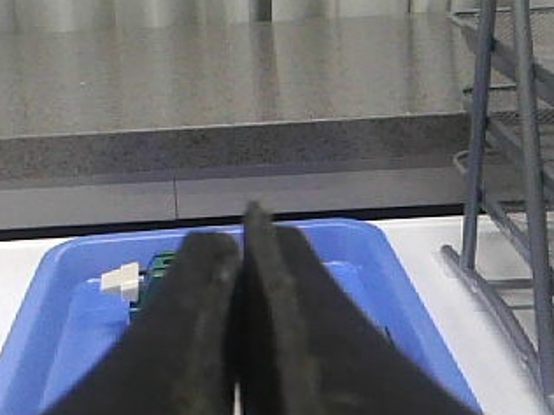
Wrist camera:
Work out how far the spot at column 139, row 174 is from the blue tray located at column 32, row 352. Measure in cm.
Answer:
23.1 cm
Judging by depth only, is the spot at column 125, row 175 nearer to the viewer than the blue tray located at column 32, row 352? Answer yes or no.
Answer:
No
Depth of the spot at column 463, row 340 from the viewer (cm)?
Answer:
57.7 cm
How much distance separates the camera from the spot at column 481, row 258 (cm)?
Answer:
66.8 cm
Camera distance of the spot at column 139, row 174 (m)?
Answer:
0.739 m
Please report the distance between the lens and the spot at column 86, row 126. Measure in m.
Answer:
0.737 m
